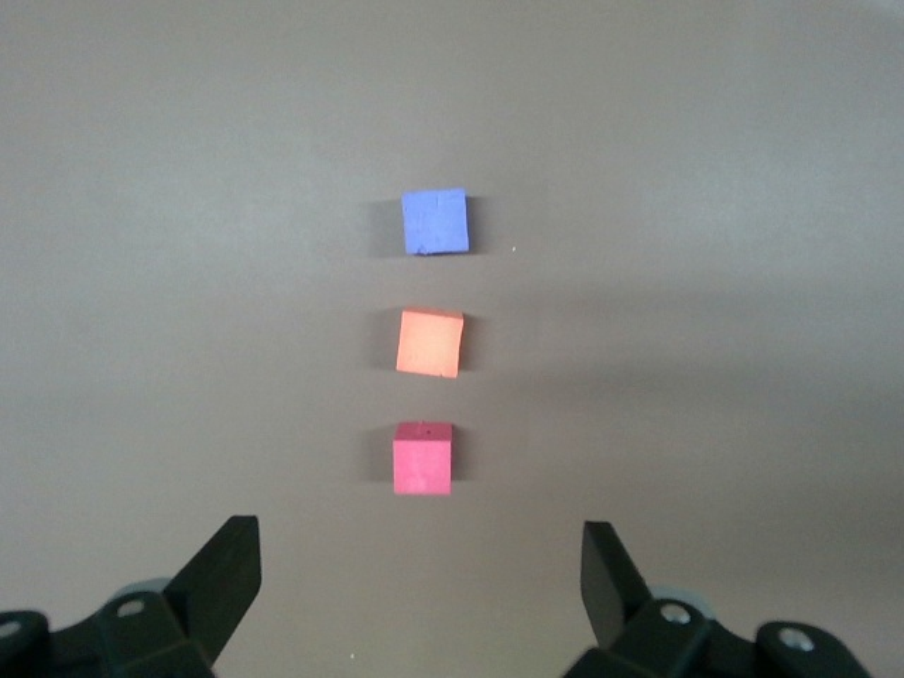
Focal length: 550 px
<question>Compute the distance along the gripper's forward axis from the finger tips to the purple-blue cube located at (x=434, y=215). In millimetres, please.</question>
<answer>380 mm</answer>
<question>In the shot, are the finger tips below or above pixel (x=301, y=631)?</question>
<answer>above</answer>
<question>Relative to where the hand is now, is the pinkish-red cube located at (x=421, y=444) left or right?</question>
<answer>left</answer>
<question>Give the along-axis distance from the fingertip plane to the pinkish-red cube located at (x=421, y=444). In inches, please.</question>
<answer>15.7 in</answer>
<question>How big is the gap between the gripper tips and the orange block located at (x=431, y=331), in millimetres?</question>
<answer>391 mm</answer>
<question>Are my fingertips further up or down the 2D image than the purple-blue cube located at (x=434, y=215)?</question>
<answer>down</answer>
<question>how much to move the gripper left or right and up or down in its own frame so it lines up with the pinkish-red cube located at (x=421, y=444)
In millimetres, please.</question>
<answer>left 26 mm / down 76 mm</answer>
